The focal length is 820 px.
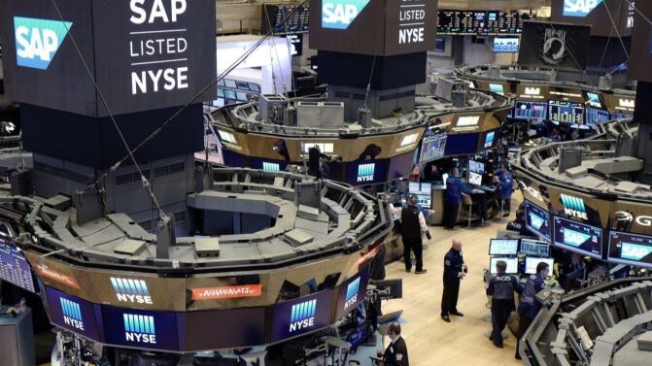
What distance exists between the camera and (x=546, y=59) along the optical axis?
27136 millimetres

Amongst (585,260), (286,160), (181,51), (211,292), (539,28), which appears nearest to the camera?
(211,292)

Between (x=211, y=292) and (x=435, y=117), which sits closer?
(x=211, y=292)

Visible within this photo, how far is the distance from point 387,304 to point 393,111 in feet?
18.6

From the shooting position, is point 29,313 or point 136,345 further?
point 29,313

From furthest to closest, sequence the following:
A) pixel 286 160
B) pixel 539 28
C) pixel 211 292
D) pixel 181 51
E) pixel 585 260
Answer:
pixel 539 28 → pixel 286 160 → pixel 585 260 → pixel 181 51 → pixel 211 292

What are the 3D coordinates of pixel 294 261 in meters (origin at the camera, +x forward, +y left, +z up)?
(9.36, 0.35, -0.90)

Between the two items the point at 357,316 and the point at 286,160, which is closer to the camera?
the point at 357,316

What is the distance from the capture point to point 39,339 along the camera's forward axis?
1342 cm

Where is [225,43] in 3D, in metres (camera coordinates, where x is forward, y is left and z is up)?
(25.69, 3.12, 4.37)

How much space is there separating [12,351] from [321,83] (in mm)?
10768

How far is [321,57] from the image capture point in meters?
19.6

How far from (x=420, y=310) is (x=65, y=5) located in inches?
327

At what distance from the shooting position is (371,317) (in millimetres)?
11475

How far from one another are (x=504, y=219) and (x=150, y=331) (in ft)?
45.6

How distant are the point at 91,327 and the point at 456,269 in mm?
6904

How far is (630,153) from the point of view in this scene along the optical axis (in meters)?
14.7

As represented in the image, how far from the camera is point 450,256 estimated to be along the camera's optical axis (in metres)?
14.4

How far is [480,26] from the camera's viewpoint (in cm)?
3424

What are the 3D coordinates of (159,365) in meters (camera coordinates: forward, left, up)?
(9.72, 1.97, -2.17)

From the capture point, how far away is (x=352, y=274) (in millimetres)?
10119

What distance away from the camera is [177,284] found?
893 cm

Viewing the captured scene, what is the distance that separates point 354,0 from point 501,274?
7.40 m
